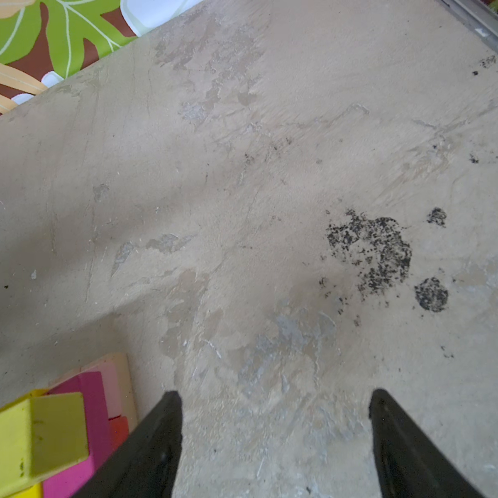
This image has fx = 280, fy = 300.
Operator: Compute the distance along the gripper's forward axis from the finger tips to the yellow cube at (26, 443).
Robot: 0.008 meters.
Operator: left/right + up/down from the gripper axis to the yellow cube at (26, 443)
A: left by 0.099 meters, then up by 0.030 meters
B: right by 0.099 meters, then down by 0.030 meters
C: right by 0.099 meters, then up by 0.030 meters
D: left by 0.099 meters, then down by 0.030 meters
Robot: D
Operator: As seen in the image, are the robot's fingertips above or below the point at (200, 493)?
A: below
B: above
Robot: B
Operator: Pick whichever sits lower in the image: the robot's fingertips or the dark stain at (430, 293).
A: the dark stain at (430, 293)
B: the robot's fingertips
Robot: B
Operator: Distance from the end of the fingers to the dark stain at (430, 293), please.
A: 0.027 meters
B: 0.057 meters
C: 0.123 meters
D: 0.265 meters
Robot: C
